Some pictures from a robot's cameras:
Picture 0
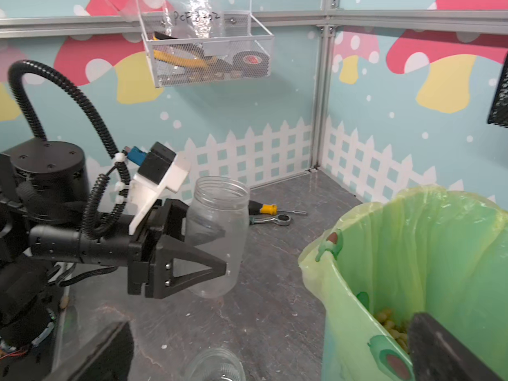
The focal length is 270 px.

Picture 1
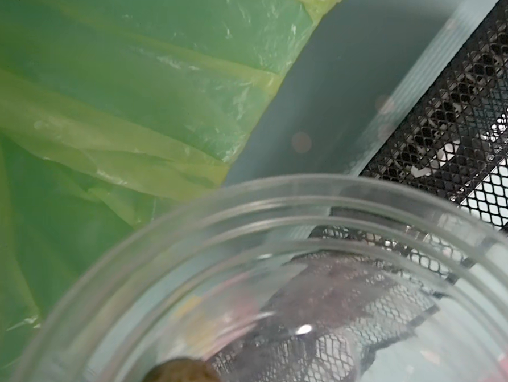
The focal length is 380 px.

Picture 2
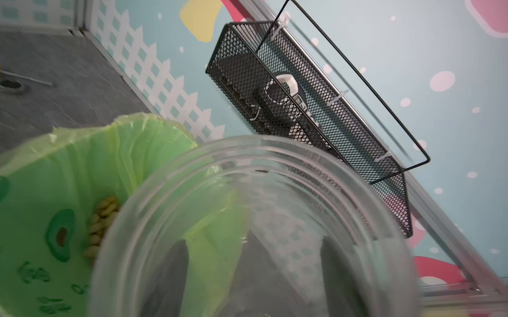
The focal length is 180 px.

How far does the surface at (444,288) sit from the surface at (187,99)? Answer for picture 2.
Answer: 32.0 in
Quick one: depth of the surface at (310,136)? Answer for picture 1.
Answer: 16.6 in
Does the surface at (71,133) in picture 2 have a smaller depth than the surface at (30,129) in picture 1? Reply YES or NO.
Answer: NO
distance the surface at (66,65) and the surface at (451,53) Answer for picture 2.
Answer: 33.7 in
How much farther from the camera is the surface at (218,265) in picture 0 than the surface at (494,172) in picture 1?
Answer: 4.7 in
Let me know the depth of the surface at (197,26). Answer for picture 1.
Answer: 6.2 in
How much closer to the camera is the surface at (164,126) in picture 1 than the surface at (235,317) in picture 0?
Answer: 12.5 in
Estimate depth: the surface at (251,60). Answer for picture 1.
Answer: 6.5 in
